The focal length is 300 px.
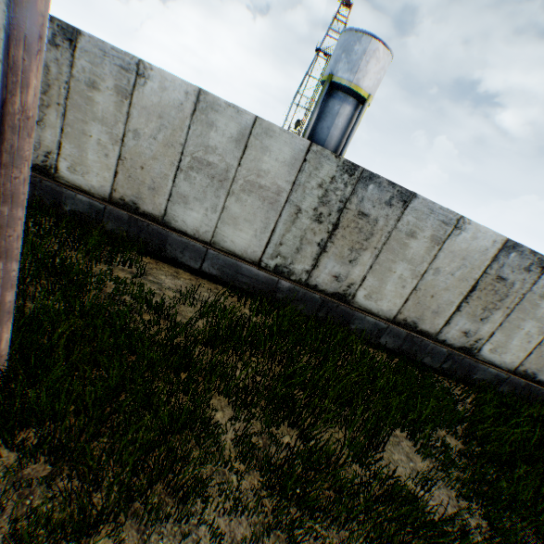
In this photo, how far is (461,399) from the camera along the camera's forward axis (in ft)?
22.5

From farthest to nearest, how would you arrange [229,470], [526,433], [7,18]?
[526,433] > [229,470] > [7,18]

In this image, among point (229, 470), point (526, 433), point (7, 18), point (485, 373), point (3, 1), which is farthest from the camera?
point (485, 373)

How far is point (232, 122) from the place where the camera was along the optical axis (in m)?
6.11

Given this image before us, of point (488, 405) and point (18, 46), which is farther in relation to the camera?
point (488, 405)

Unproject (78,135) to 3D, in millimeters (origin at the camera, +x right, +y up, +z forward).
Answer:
(-4057, 2856, 6338)

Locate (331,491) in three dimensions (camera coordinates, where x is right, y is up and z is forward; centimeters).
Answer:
(73, -271, 360)

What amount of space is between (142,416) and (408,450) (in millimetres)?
4213

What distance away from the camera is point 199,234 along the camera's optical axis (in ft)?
22.8

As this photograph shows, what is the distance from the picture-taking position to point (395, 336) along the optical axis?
7.55 m

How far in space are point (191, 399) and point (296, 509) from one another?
5.78 ft

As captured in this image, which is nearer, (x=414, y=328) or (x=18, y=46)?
(x=18, y=46)

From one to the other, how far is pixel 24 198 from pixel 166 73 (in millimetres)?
4703

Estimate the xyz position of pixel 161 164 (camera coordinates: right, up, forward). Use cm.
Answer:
(-236, 231, 645)

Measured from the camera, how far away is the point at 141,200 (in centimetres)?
673

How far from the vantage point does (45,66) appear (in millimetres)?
5937

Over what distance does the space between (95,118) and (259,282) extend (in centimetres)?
486

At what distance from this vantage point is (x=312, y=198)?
21.4ft

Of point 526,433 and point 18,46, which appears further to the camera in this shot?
point 526,433

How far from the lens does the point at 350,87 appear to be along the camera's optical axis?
20.7 metres

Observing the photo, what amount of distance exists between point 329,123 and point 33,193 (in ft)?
66.3

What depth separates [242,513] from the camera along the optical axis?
9.79 ft

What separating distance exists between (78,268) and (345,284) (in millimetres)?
5474
